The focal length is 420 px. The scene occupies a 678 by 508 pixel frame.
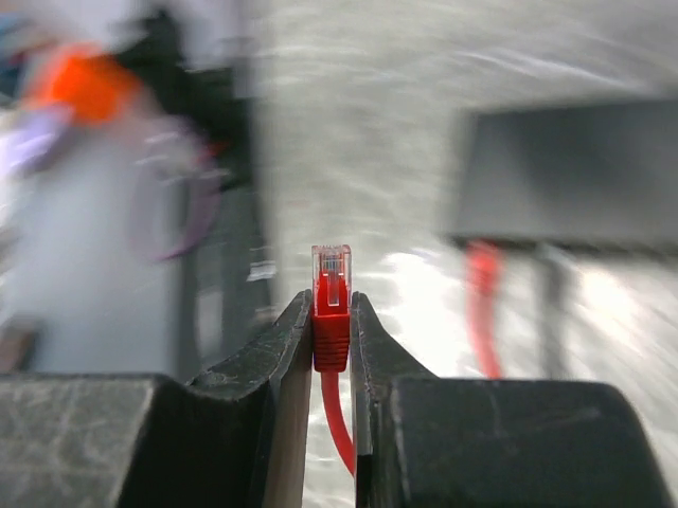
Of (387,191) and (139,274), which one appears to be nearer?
(387,191)

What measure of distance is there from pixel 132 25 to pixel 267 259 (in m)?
0.233

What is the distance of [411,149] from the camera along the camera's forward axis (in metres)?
0.349

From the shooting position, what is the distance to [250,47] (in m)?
0.527

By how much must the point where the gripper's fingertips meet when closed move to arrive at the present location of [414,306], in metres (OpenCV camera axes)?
(0.054, 0.021, 0.150)

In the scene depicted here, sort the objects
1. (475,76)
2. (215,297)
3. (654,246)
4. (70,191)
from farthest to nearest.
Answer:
(70,191) > (215,297) > (475,76) > (654,246)

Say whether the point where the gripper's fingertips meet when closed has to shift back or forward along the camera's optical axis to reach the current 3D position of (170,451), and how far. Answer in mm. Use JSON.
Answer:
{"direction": "back", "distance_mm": 112}

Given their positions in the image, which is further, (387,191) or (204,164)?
(204,164)

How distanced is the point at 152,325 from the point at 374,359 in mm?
407

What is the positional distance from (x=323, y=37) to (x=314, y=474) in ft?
1.408

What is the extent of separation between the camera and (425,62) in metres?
0.375

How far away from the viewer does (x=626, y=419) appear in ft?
0.105

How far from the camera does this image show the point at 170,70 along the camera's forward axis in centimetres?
38.5

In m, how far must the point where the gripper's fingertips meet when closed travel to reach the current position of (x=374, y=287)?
0.174

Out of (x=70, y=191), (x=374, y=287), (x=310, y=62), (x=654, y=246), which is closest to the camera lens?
(x=654, y=246)

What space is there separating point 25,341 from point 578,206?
0.652 meters

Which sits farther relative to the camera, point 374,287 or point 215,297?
point 215,297

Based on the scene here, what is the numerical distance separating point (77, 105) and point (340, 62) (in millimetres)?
490

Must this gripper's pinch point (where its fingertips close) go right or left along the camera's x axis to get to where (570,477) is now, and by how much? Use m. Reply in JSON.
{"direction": "right", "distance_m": 0.021}

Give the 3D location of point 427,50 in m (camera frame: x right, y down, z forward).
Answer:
(0.073, -0.184, 0.378)

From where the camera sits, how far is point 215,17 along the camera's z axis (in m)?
0.592

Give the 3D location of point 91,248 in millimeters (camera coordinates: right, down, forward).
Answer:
(-338, -5, 547)

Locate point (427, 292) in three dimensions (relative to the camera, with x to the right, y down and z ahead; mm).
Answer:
(57, 29, 299)

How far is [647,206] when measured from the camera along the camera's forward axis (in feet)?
0.743

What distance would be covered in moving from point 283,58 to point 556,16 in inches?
11.39

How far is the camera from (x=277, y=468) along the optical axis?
69mm

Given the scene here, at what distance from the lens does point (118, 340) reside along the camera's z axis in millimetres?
451
